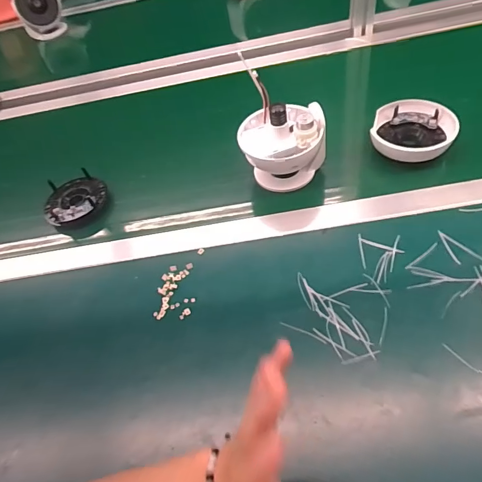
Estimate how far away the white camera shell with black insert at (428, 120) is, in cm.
57.7
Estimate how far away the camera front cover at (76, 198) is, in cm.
62.0
